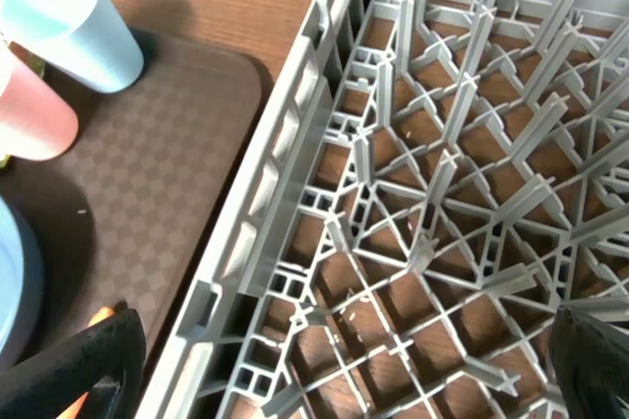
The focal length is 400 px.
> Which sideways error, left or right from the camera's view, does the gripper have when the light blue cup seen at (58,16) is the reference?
right
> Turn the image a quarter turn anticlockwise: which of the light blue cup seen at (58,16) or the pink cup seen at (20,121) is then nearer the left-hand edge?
the light blue cup
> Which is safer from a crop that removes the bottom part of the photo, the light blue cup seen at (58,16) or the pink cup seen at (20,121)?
the light blue cup
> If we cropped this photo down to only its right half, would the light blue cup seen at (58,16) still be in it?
no
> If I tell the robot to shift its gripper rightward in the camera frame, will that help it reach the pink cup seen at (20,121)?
no
